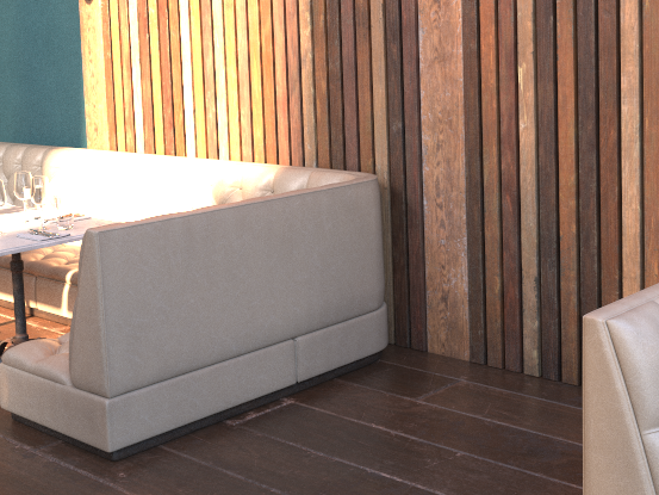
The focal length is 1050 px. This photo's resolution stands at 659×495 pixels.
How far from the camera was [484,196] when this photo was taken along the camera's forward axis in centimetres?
469

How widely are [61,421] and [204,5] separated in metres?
2.63

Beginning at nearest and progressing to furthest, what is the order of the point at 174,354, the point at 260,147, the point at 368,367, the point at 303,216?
the point at 174,354, the point at 303,216, the point at 368,367, the point at 260,147

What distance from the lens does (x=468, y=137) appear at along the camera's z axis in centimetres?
469

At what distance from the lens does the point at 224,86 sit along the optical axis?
576cm

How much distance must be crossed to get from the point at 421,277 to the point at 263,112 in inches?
51.0

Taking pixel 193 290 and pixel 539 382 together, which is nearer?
pixel 193 290

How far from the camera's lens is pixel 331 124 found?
5249mm

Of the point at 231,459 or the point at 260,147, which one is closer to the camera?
the point at 231,459

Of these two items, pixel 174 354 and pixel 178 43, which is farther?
pixel 178 43

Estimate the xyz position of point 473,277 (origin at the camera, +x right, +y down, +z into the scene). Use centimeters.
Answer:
(65, 13, 481)

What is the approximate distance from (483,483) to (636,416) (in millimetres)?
1323

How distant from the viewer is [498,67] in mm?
4542

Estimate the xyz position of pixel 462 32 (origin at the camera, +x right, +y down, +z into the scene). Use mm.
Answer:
(593, -951, 4608)

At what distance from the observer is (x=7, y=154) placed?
7.05 meters

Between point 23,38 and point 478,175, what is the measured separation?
3.92 m

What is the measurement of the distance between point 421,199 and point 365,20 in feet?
2.95

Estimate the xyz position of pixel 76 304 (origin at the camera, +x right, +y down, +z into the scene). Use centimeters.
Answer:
(-92, 20, 390)

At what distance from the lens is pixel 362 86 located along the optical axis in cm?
507

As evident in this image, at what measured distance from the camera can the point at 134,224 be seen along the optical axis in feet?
12.6

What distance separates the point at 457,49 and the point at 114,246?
1820 millimetres

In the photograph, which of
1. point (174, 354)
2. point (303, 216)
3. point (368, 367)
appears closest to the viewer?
point (174, 354)

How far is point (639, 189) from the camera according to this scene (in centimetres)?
416
